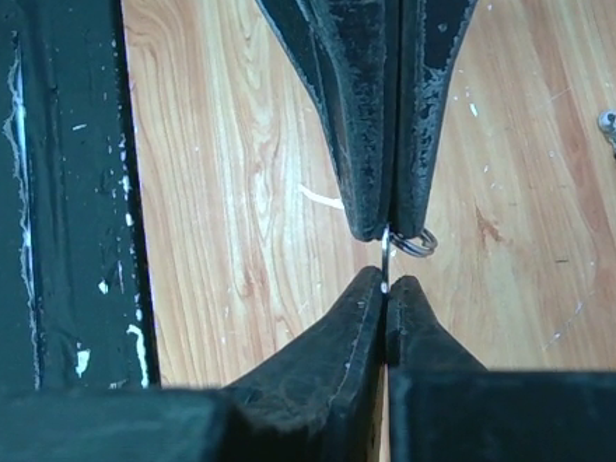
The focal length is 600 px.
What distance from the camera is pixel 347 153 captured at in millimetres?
104

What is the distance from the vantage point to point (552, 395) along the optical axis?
0.107 feet

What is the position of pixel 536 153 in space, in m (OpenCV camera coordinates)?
(0.136, -0.046, 0.342)

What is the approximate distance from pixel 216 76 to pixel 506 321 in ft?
0.77

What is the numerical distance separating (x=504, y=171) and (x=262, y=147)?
14.9 centimetres

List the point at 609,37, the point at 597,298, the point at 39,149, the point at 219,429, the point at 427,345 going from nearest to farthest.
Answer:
the point at 219,429 < the point at 427,345 < the point at 597,298 < the point at 609,37 < the point at 39,149

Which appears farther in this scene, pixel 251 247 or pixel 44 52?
pixel 44 52

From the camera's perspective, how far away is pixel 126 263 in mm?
386

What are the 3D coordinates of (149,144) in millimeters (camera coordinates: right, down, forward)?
(-97, -54, 397)

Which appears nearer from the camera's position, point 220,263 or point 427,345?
point 427,345

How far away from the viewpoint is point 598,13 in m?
0.35

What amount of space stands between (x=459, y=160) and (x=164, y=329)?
201 mm

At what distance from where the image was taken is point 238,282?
1.208ft

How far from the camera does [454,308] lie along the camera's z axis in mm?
337

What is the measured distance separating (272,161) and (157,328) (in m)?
0.12

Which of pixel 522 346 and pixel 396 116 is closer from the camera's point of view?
pixel 396 116

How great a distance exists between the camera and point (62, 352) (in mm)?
383

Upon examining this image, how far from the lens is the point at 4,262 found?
40.0cm

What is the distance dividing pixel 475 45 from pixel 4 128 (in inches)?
11.92

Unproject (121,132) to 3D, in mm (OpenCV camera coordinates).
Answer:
(-116, -63, 403)

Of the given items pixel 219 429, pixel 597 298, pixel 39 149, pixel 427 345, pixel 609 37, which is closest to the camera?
pixel 219 429

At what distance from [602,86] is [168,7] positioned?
28.5cm

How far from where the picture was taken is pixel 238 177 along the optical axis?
1.247 feet
